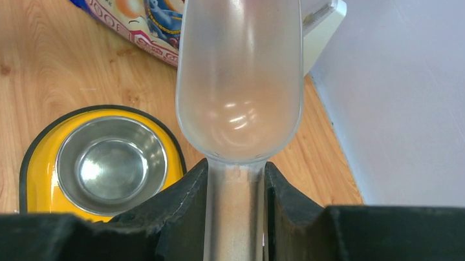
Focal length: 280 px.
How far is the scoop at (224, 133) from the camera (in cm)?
13.4
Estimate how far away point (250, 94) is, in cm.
13.3
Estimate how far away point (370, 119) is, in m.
0.610
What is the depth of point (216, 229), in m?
0.123
